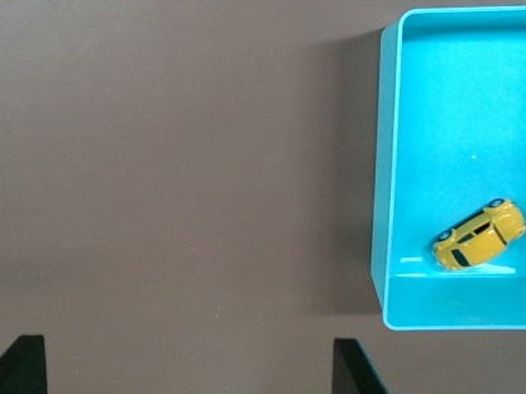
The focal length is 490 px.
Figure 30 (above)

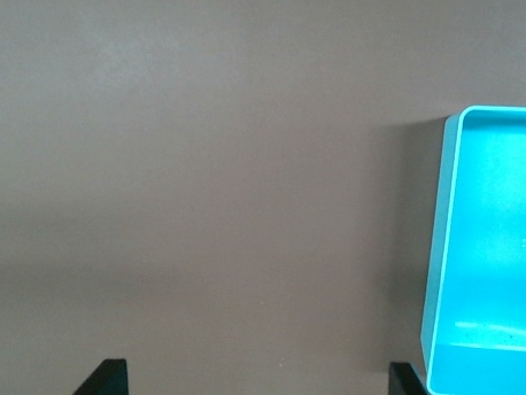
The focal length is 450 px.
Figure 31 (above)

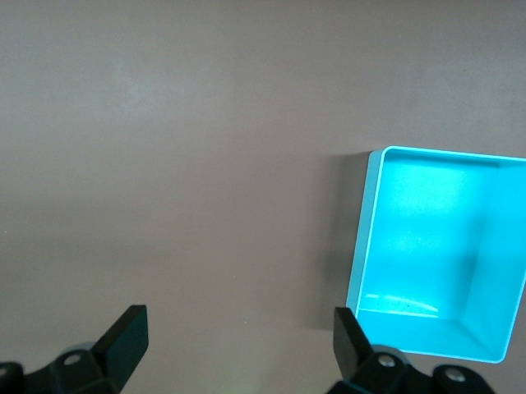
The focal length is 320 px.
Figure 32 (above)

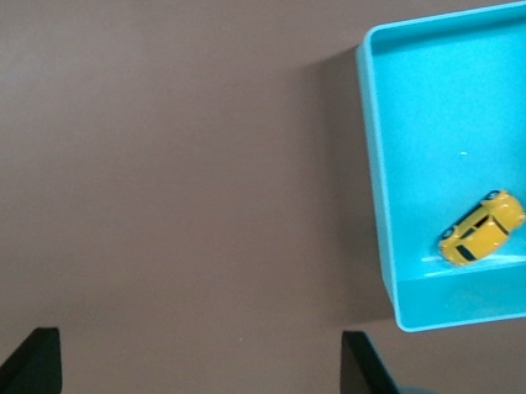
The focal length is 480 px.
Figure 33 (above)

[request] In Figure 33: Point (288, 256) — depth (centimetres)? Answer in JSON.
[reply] {"result_cm": 61.1}
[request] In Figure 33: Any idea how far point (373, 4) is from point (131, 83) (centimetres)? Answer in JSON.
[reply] {"result_cm": 29.5}
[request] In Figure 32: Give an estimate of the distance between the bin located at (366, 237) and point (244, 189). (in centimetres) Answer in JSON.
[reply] {"result_cm": 22.0}
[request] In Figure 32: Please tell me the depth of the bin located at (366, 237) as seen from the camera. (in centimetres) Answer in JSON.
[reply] {"result_cm": 49.5}
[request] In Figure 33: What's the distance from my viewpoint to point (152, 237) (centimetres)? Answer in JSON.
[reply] {"result_cm": 60.3}
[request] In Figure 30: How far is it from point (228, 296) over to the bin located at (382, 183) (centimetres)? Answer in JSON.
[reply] {"result_cm": 23.9}
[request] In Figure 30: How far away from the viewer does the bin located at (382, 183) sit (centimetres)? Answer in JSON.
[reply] {"result_cm": 53.2}
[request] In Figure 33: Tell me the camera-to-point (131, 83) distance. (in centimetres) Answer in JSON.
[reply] {"result_cm": 55.5}
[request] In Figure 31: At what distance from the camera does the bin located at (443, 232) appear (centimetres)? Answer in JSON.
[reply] {"result_cm": 46.7}
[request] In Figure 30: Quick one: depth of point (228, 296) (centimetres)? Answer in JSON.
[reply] {"result_cm": 62.3}
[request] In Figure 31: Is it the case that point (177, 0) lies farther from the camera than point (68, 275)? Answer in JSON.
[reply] {"result": false}
